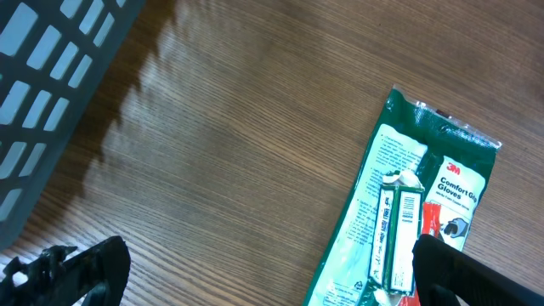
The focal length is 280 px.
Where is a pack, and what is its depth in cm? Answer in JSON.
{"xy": [423, 144], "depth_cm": 27.5}
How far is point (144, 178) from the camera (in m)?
0.257
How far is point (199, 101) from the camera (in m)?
0.267
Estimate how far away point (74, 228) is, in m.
0.248
